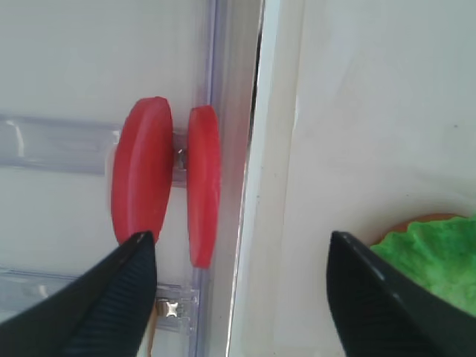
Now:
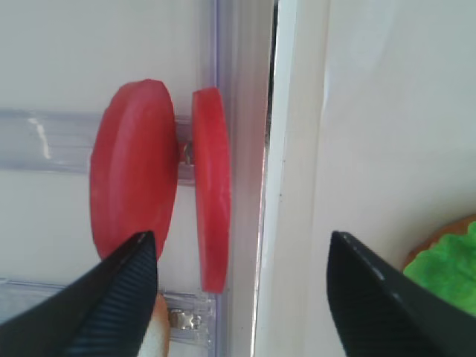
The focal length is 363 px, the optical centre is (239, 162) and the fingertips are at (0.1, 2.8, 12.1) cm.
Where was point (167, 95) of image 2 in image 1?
[169, 110]
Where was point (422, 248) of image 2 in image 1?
[374, 243]
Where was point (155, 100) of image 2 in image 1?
[161, 113]
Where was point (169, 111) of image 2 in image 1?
[169, 124]
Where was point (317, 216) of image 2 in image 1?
[288, 215]
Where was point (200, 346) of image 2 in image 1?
[182, 333]
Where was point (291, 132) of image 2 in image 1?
[268, 142]
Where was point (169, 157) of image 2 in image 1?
[166, 162]
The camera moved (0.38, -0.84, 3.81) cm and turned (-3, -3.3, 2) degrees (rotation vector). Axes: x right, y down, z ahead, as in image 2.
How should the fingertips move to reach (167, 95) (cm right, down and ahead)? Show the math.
Match in image 1: (169, 110)
Lens distortion: small
Without the rotation = (169, 110) rotated by (3, 3.3, -2) degrees = (188, 93)
Disparity in x = 188 - 167 = 21 px
Pixels from centre = 188 - 239 = -51 px
Depth = (focal length × move right - pixels from centre × move ahead) / disparity = (363 × 0.38 - (-51) × 3.81) / 21 = (137.94 - (-194.31)) / 21 = 332.25 / 21 = 15.8 cm
Right of the camera = (x - centre x) × depth / focal length = (167 - 239) × 15.8 / 363 = -3.1 cm
Down from the camera = (y - centre y) × depth / focal length = (95 - 162) × 15.8 / 363 = -2.9 cm
From the fingertips = (right, down, depth) - fingertips = (-3.1, -2.9, 15.8) - (0.1, 2.8, 12.1) = (-3.2, -5.7, 3.7) cm
Between the fingers? no
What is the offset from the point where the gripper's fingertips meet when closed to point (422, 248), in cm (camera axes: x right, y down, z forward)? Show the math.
Match in image 1: (374, 243)
Lens distortion: small
Without the rotation = (374, 243) rotated by (3, 3.3, -2) degrees = (399, 220)
Disparity in y = 220 - 248 = -28 px
Pixels from centre = 220 - 162 = 58 px
Depth = (focal length × move down - pixels from centre × move ahead) / disparity = (363 × (-0.84) - 58 × 3.81) / (-28) = (-304.92 - 220.98) / (-28) = -525.9 / (-28) = 18.8 cm
Right of the camera = (x - centre x) × depth / focal length = (422 - 239) × 18.8 / 363 = 9.5 cm
Down from the camera = (y - centre y) × depth / focal length = (248 - 162) × 18.8 / 363 = 4.5 cm
From the fingertips = (right, down, depth) - fingertips = (9.5, 4.5, 18.8) - (0.1, 2.8, 12.1) = (9.4, 1.7, 6.7) cm
Between the fingers? no
